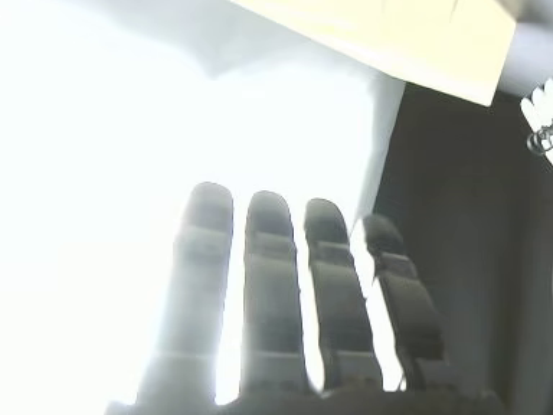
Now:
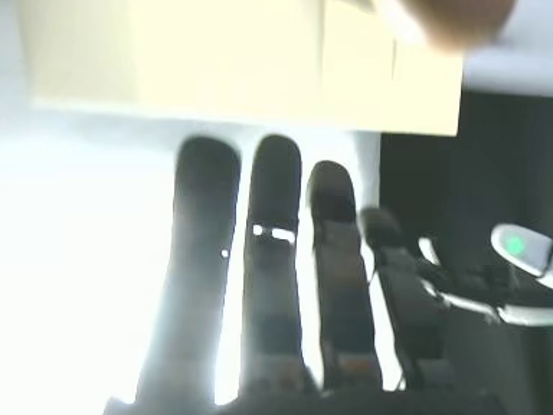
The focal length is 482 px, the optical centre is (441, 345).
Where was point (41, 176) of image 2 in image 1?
[53, 37]
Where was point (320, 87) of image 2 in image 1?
[382, 7]
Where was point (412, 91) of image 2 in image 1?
[462, 46]
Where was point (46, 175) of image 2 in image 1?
[60, 37]
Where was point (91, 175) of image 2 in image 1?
[106, 53]
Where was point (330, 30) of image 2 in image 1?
out of view
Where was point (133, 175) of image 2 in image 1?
[148, 67]
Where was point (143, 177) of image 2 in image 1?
[158, 73]
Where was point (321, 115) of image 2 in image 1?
[377, 36]
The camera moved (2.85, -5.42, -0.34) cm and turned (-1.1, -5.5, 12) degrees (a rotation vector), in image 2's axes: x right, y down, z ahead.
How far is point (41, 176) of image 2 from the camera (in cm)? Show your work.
Same point in image 1: (53, 37)
Lens distortion: too large to triangulate
Depth by eye ≈ 49.7 cm
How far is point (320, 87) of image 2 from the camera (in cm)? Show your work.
Same point in image 1: (382, 7)
Lens distortion: too large to triangulate
Depth by eye ≈ 35.6 cm
